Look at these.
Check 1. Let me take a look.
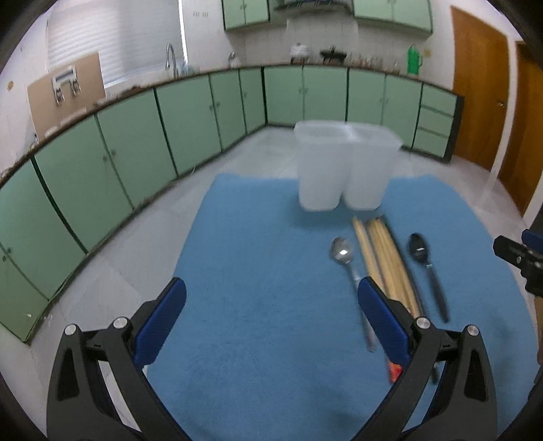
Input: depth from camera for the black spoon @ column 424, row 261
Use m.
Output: In this image, the depth of the black spoon @ column 424, row 261 is roughly 0.24 m.
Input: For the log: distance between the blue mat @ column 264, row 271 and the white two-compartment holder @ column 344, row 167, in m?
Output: Between the blue mat @ column 264, row 271 and the white two-compartment holder @ column 344, row 167, the distance is 0.18 m.
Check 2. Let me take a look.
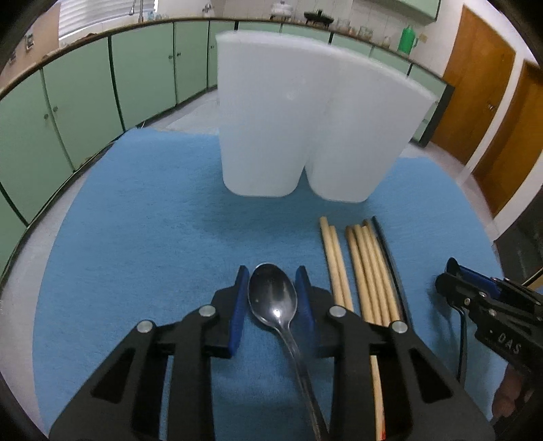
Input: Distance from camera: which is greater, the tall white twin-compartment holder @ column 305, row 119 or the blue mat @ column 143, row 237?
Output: Comparing the tall white twin-compartment holder @ column 305, row 119 with the blue mat @ column 143, row 237, the object at greater depth is the blue mat.
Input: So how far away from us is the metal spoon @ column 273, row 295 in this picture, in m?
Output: The camera is separated from the metal spoon @ column 273, row 295 by 0.13 m.
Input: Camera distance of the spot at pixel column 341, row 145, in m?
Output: From the lens, the spot at pixel column 341, row 145 is about 0.14 m away.
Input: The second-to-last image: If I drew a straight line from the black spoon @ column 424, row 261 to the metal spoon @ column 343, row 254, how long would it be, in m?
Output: In the real scene, the black spoon @ column 424, row 261 and the metal spoon @ column 343, row 254 are separated by 0.13 m, point to point.
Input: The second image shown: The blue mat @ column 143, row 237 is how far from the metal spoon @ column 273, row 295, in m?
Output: The distance of the metal spoon @ column 273, row 295 from the blue mat @ column 143, row 237 is about 0.12 m.
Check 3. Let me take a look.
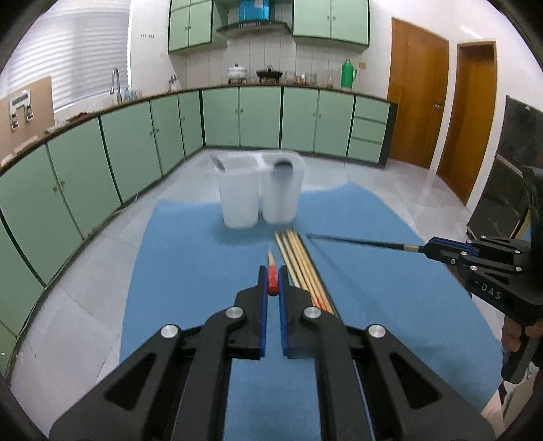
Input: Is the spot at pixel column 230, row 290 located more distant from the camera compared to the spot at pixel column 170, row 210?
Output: No
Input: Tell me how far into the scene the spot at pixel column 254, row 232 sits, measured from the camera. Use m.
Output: In camera coordinates, the spot at pixel column 254, row 232 has a depth of 0.38 m.
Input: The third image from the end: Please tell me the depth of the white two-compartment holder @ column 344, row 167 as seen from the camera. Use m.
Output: Relative to the camera, the white two-compartment holder @ column 344, row 167 sits at a depth of 0.27 m.
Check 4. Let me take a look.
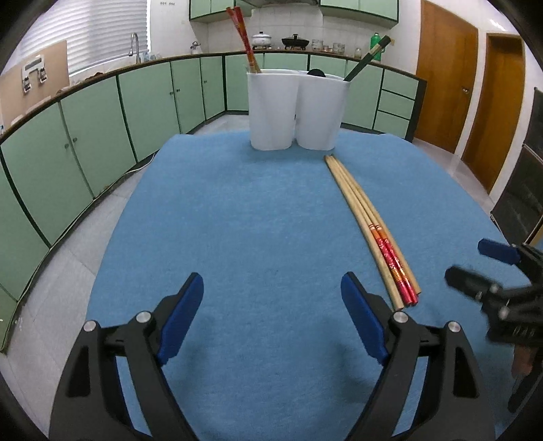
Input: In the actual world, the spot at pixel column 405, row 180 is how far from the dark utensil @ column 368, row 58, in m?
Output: Taking depth into account, the spot at pixel column 405, row 180 and the dark utensil @ column 368, row 58 are 0.19 m apart.
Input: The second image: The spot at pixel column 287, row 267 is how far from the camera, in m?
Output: Relative to the camera, the spot at pixel column 287, row 267 sits at a depth of 0.16 m.
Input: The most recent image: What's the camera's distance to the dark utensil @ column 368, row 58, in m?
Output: The photo places the dark utensil @ column 368, row 58 at a depth of 0.19 m.
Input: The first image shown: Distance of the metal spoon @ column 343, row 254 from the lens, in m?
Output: In camera coordinates, the metal spoon @ column 343, row 254 has a depth of 0.26 m.
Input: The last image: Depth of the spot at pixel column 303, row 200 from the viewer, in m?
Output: The photo places the spot at pixel column 303, row 200 at a depth of 0.22 m.
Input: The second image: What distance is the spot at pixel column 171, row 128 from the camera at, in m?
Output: The distance from the camera to the spot at pixel column 171, row 128 is 1.17 m.
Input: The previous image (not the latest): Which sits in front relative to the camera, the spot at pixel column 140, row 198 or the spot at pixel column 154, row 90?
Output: For the spot at pixel column 140, row 198 versus the spot at pixel column 154, row 90, closer to the camera is the spot at pixel column 140, row 198.
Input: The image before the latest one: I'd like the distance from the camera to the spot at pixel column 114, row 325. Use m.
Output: The estimated depth of the spot at pixel column 114, row 325 from the camera is 0.63 m.
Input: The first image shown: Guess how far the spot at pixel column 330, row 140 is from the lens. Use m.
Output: Measured from the camera, the spot at pixel column 330, row 140 is 0.24 m away.
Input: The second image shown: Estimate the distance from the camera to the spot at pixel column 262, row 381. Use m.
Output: The spot at pixel column 262, row 381 sits 0.10 m from the camera.
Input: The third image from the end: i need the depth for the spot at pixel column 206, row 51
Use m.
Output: The distance between the lens and the spot at pixel column 206, row 51 is 1.26 m.
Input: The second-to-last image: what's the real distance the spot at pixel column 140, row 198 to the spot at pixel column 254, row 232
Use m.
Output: Measured in 3D, the distance from the spot at pixel column 140, row 198 to the spot at pixel column 254, row 232 is 1.50 m.
